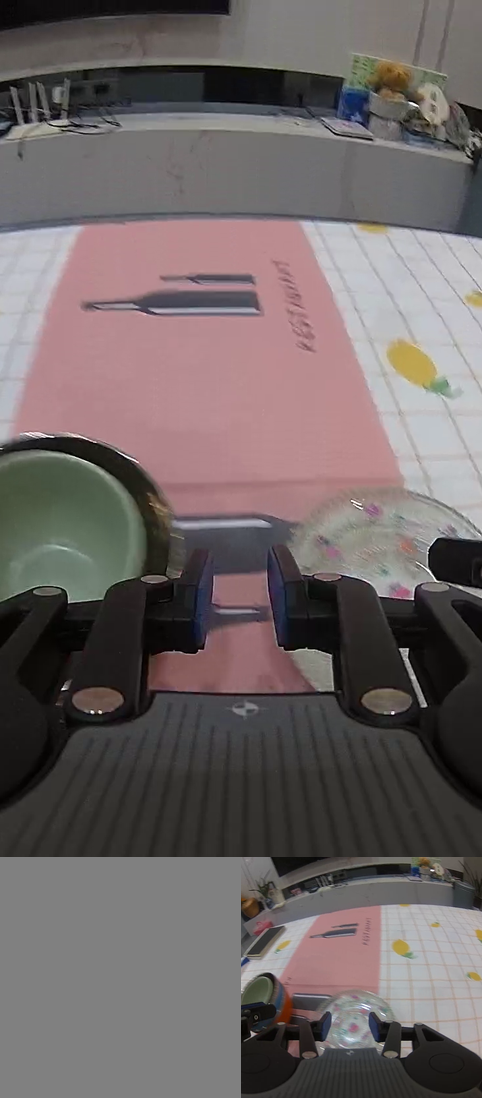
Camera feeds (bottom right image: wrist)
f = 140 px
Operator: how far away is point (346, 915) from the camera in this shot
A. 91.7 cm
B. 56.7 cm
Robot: B
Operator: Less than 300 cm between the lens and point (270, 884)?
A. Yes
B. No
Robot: A
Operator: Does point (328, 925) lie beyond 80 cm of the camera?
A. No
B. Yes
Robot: A
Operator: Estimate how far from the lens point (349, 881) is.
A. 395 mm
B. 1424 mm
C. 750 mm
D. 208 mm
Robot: B
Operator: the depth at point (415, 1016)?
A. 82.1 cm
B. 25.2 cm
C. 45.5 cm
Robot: B
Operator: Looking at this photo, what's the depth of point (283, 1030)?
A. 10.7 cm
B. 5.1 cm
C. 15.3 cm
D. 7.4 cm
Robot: D
